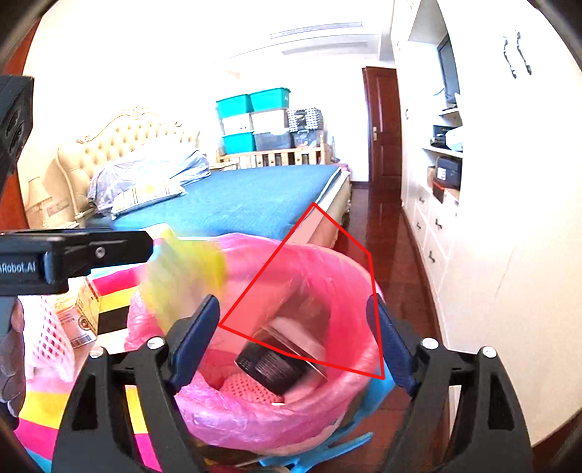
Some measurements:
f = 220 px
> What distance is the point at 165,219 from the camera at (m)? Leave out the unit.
0.95
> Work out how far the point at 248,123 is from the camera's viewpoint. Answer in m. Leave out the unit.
3.06
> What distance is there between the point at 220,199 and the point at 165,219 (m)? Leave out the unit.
0.33
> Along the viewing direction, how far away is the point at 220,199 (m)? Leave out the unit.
1.17
